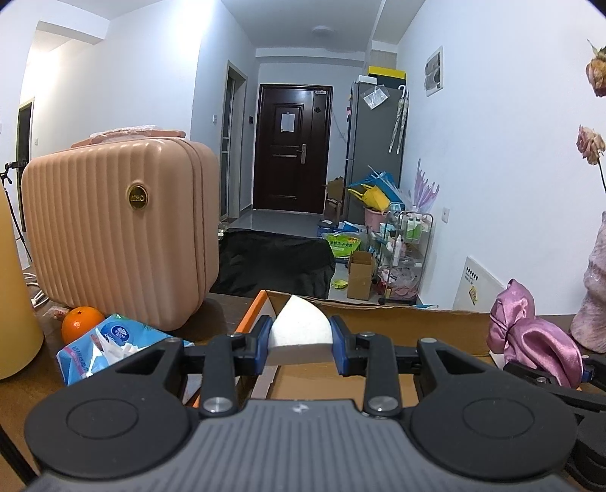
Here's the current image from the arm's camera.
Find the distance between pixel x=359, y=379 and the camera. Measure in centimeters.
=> 28.3
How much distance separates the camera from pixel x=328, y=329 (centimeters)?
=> 13.4
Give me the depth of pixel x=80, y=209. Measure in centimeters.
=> 25.9
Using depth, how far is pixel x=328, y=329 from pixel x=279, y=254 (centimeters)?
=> 98.6
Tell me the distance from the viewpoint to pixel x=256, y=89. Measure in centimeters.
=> 395.4
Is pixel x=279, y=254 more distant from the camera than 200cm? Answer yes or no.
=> no
